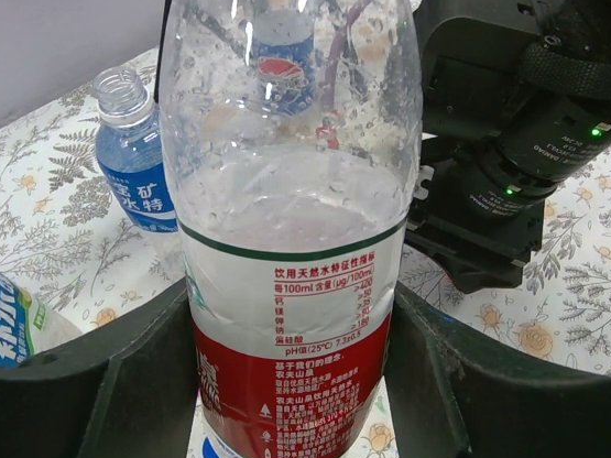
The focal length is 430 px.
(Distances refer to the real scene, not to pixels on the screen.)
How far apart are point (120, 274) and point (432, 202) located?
0.290 m

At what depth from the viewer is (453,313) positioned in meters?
0.373

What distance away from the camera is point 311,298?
8.4 cm

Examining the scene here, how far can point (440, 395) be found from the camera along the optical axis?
8.4 cm

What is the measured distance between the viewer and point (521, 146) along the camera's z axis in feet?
0.752

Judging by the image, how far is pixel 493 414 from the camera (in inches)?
2.44

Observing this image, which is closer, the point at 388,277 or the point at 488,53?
the point at 388,277

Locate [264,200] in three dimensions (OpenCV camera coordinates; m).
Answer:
(-0.007, -0.005, 0.077)

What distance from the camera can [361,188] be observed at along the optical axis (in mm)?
81

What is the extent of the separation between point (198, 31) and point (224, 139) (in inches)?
0.81

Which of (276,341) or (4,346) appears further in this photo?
(4,346)

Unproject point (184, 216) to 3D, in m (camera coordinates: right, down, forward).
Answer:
(-0.024, -0.003, 0.087)

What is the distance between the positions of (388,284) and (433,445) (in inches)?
1.35

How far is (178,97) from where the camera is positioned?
0.081m

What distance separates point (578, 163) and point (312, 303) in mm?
205

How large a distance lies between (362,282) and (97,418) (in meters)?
0.053

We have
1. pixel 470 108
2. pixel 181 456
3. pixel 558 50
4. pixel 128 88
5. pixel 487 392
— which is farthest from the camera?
pixel 128 88

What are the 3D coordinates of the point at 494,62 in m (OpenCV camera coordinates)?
(0.084, -0.074, 0.192)

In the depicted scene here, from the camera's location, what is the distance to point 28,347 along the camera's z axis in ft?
0.918

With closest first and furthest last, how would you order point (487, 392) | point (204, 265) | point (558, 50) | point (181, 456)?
point (487, 392)
point (204, 265)
point (181, 456)
point (558, 50)

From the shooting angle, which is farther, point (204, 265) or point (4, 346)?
point (4, 346)

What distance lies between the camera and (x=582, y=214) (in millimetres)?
425

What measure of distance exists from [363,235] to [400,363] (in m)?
0.051
